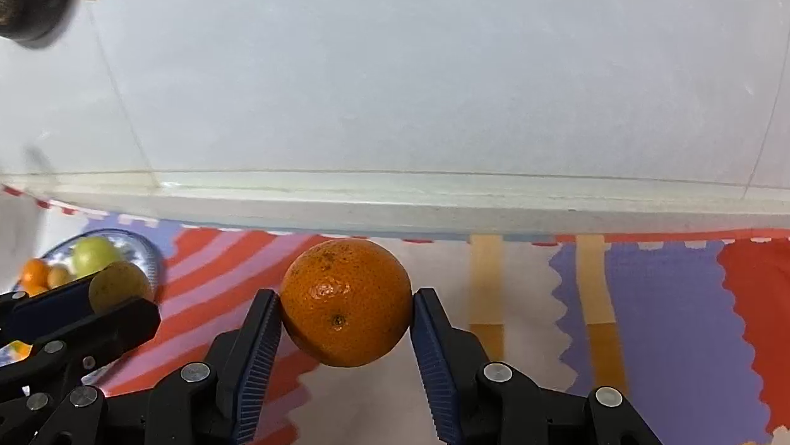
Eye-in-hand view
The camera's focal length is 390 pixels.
The orange at pixel (345, 294) measures 38 millimetres across.
The orange at pixel (345, 294) lies at roughly 104 millimetres from the camera.
